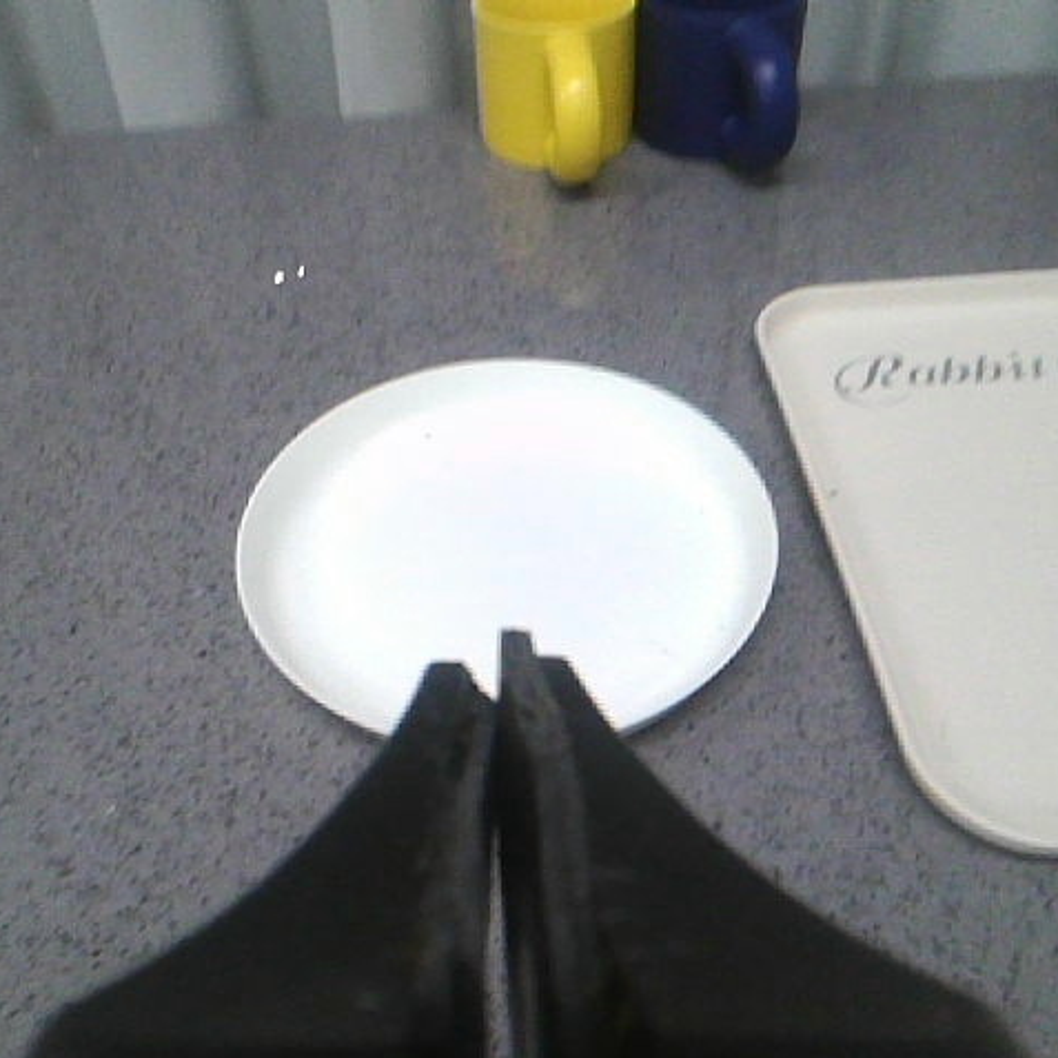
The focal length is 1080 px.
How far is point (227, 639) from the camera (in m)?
0.370
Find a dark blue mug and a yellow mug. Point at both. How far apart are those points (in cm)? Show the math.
Dark blue mug: pixel (715, 94), depth ≈ 57.2 cm
Yellow mug: pixel (551, 56), depth ≈ 55.3 cm
Gap in the image plane ≈ 8.8 cm
Depth gap = 57.2 - 55.3 = 1.9 cm
Distance = √(gap in the image plane² + depth gap²) = √(8.8² + 1.9²) = 9.0 cm
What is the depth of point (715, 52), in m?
0.557
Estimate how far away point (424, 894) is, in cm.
7.2
